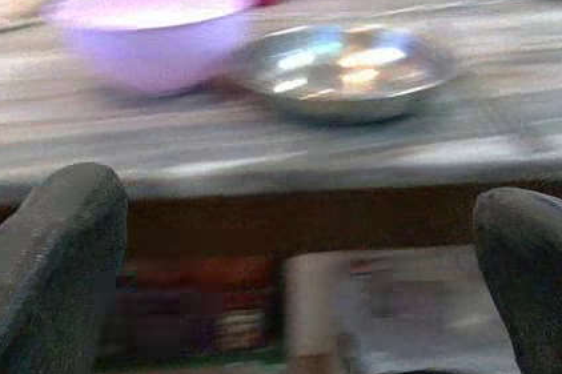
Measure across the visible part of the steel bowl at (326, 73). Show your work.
Actual size ≈ 15.2 cm
Edge pixels: (236, 71), (450, 77)
Size in the image = sqrt((450 - 236)^2 + (77 - 71)^2) = 214 px
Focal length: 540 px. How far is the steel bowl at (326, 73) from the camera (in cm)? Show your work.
Depth = focal length * actual size / size in the image = 540 * 15.2 / 214 = 38.4 cm
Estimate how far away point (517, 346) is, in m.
0.087
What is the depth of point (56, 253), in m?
0.070
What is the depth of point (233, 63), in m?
0.393
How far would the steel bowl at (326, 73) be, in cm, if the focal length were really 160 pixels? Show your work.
Depth = focal length * actual size / size in the image = 160 * 15.2 / 214 = 11.4 cm
